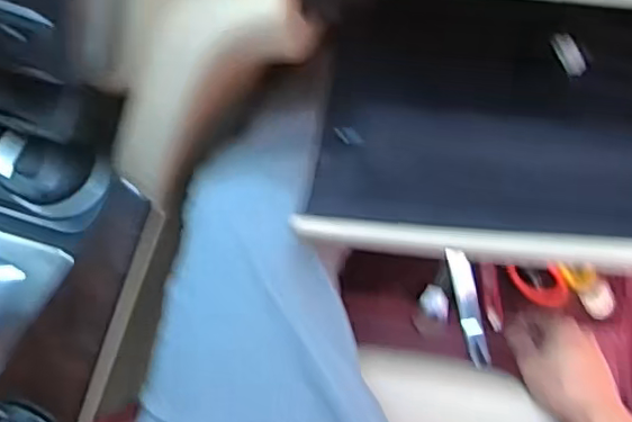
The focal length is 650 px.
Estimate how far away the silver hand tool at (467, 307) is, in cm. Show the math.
Edges: (456, 250), (481, 367)
Actual span across the line of sight ≈ 14.6 cm
Span in pixels = √((481 − 456)² + (367 − 250)²) = 120 px
Distance = focal length × actual span / span in pixels = 650 × 14.6 / 120 = 79.1 cm
